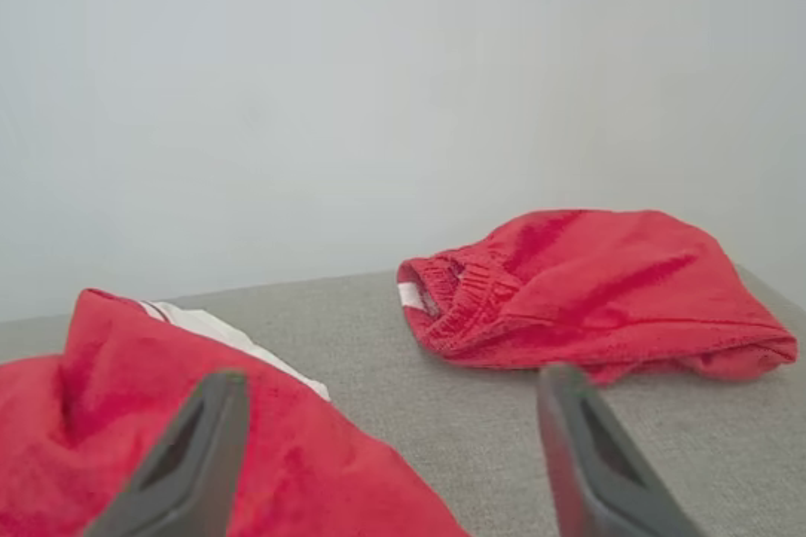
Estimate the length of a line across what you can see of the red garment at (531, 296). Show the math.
Actual size ~ 19.3 cm
Endpoints: (403, 296), (753, 296)
Size in pixels = 753 - 403 = 350 px
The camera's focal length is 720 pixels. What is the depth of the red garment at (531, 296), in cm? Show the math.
Depth = focal length * actual size / size in pixels = 720 * 19.3 / 350 = 39.7 cm
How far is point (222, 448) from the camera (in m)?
0.096
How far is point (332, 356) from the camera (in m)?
0.408
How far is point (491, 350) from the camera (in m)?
0.368
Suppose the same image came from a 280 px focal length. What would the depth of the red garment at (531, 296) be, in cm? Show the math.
Depth = focal length * actual size / size in pixels = 280 * 19.3 / 350 = 15.4 cm
